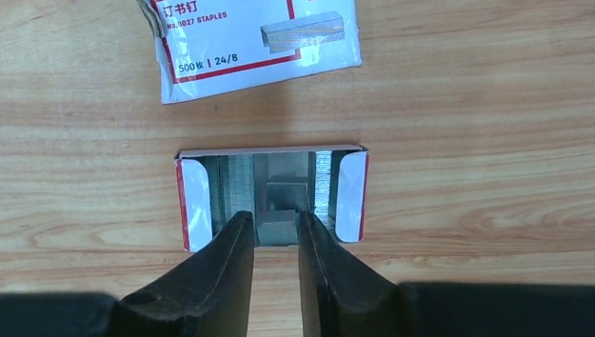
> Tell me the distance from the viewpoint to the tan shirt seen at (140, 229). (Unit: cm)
Not found.
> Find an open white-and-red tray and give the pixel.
(351, 200)
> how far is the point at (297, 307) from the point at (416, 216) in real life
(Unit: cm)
6.6
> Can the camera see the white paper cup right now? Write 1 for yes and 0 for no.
0
